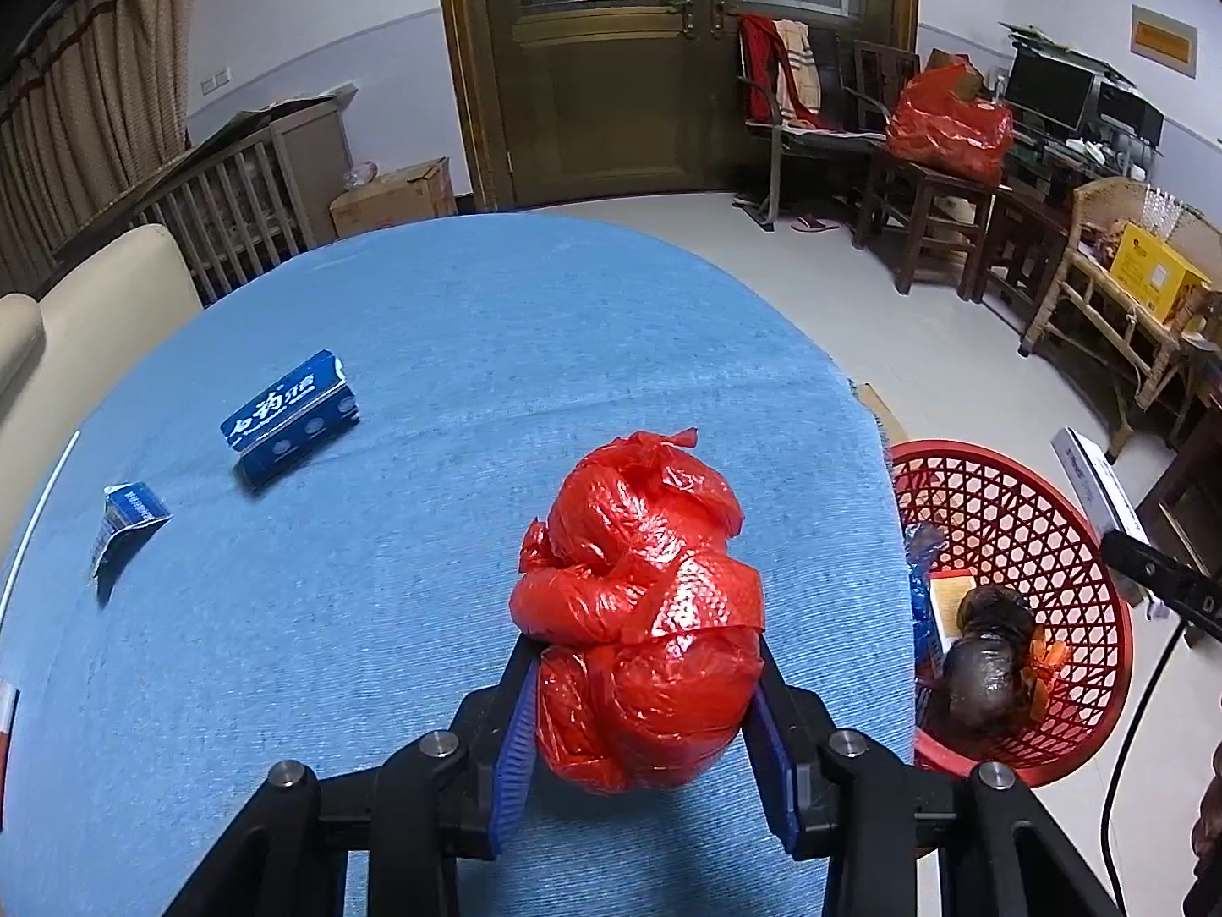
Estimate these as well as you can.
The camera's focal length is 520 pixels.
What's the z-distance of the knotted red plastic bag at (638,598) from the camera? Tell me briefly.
Depth: 9.1 centimetres.
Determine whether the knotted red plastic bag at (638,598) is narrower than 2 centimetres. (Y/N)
N
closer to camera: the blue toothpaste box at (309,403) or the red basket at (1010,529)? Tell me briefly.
Pretty sure it's the blue toothpaste box.
